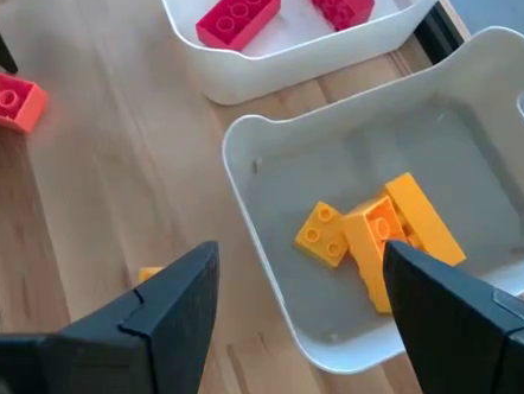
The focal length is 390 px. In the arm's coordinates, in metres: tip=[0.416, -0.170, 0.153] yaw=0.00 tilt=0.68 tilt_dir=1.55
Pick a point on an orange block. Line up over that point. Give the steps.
Orange block: pixel (371, 224)
Where the gripper would land: (280, 294)
Gap right in the picture ≈ 0.054 m
Gap up in the picture ≈ 0.039 m
Picture right, in the arm's axes = (cos(yaw), sin(yaw)) = (cos(0.00), sin(0.00)) = (1.000, 0.000)
Picture up, in the arm's axes = (-sin(yaw), cos(yaw)) = (0.000, 1.000)
Move = gap right · picture right + gap up · picture up = 0.054 · (1.000, 0.000) + 0.039 · (0.000, 1.000) = (0.054, 0.039) m
Goal = tip + move = (0.416, -0.170) + (0.054, 0.039) = (0.470, -0.131) m
Distance to move = √(0.054² + 0.039²) = 0.067 m
Lined up before the move (within 0.02 m)? 0.067 ≥ 0.02, so no
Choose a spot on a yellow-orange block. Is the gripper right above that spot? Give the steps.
Yellow-orange block: pixel (429, 236)
Where the gripper would land: (280, 294)
Gap right in the picture ≈ 0.091 m
Gap up in the picture ≈ 0.033 m
Picture right, in the arm's axes = (cos(yaw), sin(yaw)) = (cos(0.00), sin(0.00)) = (1.000, 0.000)
Picture up, in the arm's axes = (-sin(yaw), cos(yaw)) = (0.000, 1.000)
Move = gap right · picture right + gap up · picture up = 0.091 · (1.000, 0.000) + 0.033 · (0.000, 1.000) = (0.091, 0.033) m
Goal = tip + move = (0.416, -0.170) + (0.091, 0.033) = (0.507, -0.137) m
Distance to move = √(0.091² + 0.033²) = 0.097 m
Lined up (within 0.02 m)? 0.097 ≥ 0.02, so no
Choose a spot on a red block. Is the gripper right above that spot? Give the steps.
Red block: pixel (247, 7)
Where the gripper would land: (280, 294)
Gap right in the picture ≈ -0.026 m
Gap up in the picture ≈ 0.206 m
Picture right, in the arm's axes = (cos(yaw), sin(yaw)) = (cos(0.00), sin(0.00)) = (1.000, 0.000)
Picture up, in the arm's axes = (-sin(yaw), cos(yaw)) = (0.000, 1.000)
Move = gap right · picture right + gap up · picture up = -0.026 · (1.000, 0.000) + 0.206 · (0.000, 1.000) = (-0.026, 0.206) m
Goal = tip + move = (0.416, -0.170) + (-0.026, 0.206) = (0.390, 0.036) m
Distance to move = √((-0.026)² + 0.206²) = 0.208 m
Lined up (within 0.02 m)? 0.208 ≥ 0.02, so no
